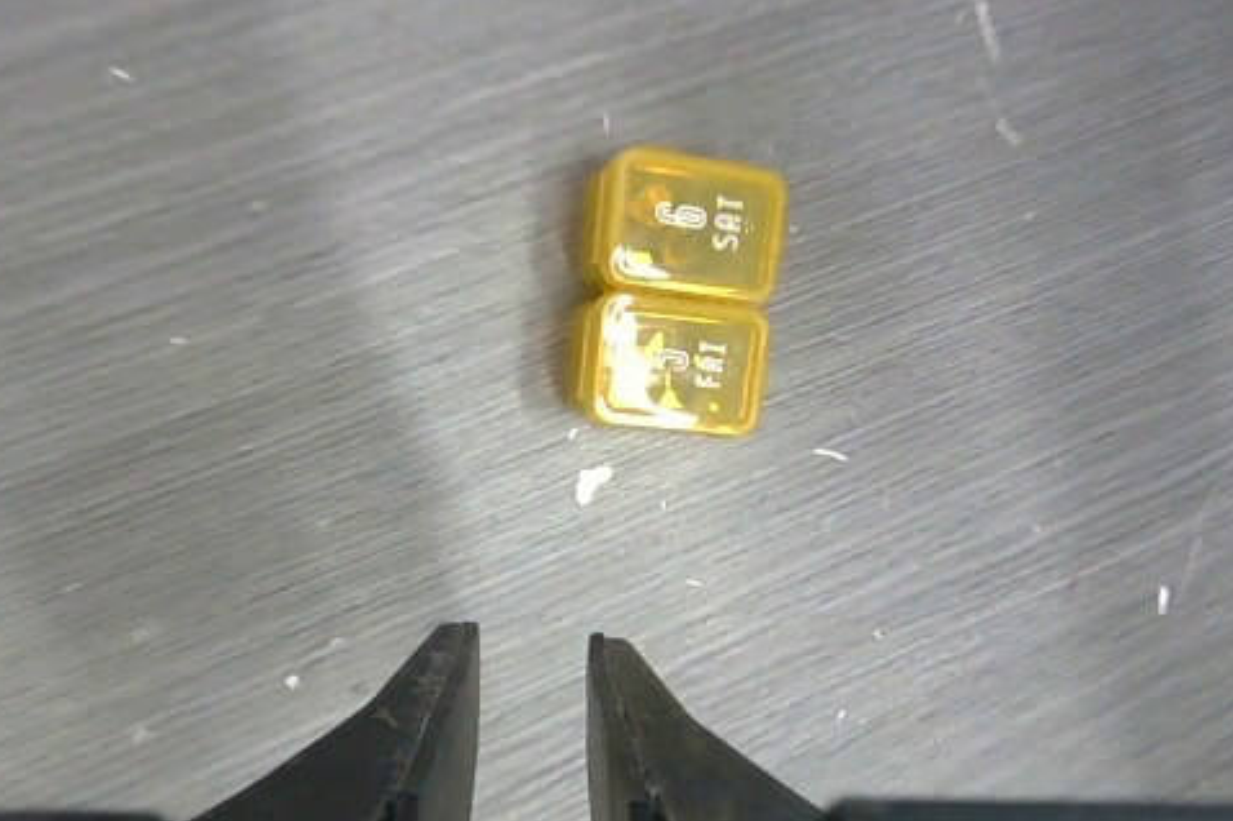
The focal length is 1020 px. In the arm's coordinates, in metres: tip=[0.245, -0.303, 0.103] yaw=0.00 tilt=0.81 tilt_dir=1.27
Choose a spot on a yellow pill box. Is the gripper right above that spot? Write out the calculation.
Yellow pill box: pixel (682, 223)
Going straight down, the gripper lands at: (417, 568)
Gap right in the picture ≈ 0.051 m
Gap up in the picture ≈ 0.075 m
Picture right, in the arm's axes = (cos(yaw), sin(yaw)) = (cos(0.00), sin(0.00)) = (1.000, 0.000)
Picture up, in the arm's axes = (-sin(yaw), cos(yaw)) = (0.000, 1.000)
Move = gap right × picture right + gap up × picture up = 0.051 × (1.000, 0.000) + 0.075 × (0.000, 1.000) = (0.051, 0.075) m
New position = tip + move = (0.245, -0.303) + (0.051, 0.075) = (0.296, -0.228) m
Length of the move = √(0.051² + 0.075²) = 0.091 m
Lined up (within 0.02 m)? 0.091 ≥ 0.02, so no
